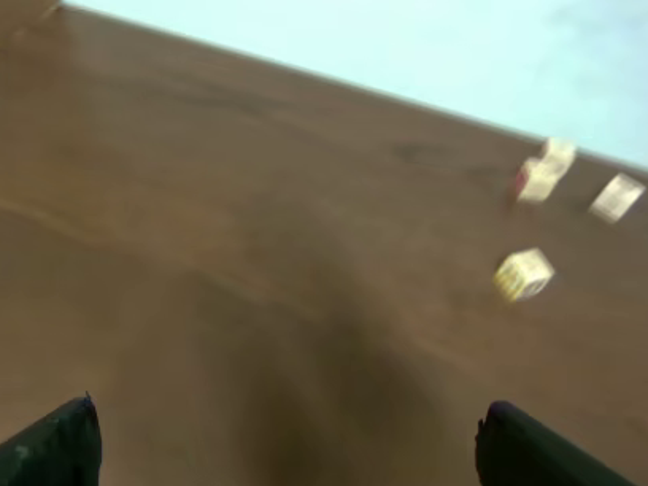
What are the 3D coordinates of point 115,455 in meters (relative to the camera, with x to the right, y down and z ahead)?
(-0.148, 0.150, 0.352)

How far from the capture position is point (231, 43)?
68.8cm

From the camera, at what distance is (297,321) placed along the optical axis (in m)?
0.442

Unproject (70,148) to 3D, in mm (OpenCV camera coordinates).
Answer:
(-276, -103, 543)

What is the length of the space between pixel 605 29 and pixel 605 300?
0.277 metres

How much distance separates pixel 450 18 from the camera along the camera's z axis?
1.903 ft

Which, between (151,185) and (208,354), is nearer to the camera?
(208,354)

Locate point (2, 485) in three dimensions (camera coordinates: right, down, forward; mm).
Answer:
(-41, 31, 62)

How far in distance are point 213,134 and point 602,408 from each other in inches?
18.26

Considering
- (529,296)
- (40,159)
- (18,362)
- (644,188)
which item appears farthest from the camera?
(644,188)

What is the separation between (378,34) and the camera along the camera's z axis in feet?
2.026

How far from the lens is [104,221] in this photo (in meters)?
0.485

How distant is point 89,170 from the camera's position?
0.524 m

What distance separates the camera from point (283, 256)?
0.486m

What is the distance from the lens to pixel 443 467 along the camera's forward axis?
1.246ft

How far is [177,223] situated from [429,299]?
25.0 centimetres

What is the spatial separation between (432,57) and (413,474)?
18.14 inches

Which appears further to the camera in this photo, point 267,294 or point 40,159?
point 40,159

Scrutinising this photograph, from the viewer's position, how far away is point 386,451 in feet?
1.252

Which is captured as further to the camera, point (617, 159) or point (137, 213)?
point (617, 159)

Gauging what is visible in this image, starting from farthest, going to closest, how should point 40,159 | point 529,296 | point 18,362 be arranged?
point 40,159, point 529,296, point 18,362

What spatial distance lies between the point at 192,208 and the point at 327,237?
138 mm

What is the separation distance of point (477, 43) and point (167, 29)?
41.0cm
